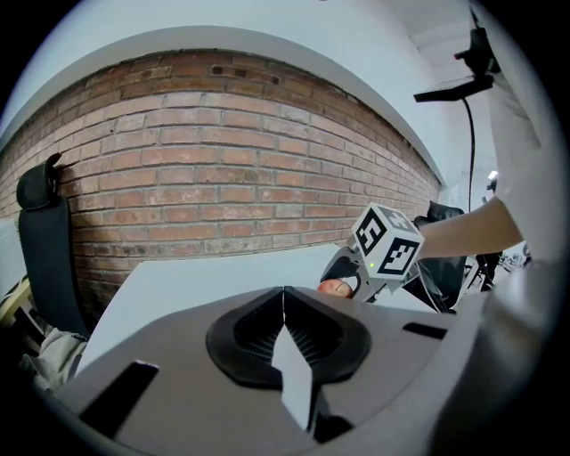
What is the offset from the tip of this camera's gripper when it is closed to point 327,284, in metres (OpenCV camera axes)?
(0.076, 0.059, 0.129)

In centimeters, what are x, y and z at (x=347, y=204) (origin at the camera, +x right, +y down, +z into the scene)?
(31.2, -10.5, 61.0)

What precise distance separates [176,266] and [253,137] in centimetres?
47.9

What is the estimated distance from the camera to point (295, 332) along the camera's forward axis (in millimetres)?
88

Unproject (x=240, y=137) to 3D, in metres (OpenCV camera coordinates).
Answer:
(-0.132, -0.271, 0.359)

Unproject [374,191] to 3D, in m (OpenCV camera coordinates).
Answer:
(0.521, -0.200, 0.671)

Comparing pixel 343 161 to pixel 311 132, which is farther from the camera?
pixel 343 161

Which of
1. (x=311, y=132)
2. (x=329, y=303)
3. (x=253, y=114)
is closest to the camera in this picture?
(x=329, y=303)

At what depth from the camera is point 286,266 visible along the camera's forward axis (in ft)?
1.456

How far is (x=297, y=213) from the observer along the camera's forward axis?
51.7cm

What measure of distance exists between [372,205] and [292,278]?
309mm

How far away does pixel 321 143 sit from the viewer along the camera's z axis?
46.5 centimetres

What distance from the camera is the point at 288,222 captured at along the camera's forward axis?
513mm

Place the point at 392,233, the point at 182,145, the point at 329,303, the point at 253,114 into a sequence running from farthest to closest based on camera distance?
the point at 253,114, the point at 182,145, the point at 392,233, the point at 329,303

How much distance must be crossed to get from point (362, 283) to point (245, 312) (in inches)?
7.11

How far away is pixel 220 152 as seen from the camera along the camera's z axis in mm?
352

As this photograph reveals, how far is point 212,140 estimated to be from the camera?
0.331m

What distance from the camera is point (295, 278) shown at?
0.391 metres

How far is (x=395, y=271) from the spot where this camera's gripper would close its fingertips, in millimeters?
135

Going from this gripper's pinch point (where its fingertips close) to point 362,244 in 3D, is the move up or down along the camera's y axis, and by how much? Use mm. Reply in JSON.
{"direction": "up", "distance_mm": 28}

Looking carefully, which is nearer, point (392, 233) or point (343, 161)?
point (392, 233)

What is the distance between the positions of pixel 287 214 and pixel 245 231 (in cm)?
16.5

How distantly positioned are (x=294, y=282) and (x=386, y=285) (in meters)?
0.257

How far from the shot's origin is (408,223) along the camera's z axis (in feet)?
0.467

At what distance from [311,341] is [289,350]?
18.5 cm

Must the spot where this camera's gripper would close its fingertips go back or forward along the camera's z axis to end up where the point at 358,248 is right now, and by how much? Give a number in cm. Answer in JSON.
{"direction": "forward", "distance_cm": 8.2}

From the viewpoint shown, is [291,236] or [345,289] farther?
[291,236]
